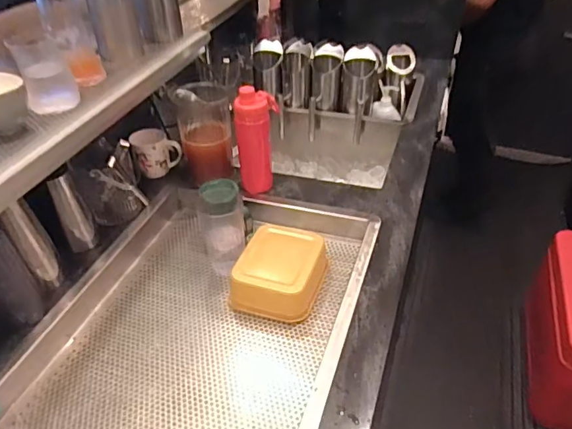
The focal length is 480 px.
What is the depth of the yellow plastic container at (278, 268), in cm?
92.8
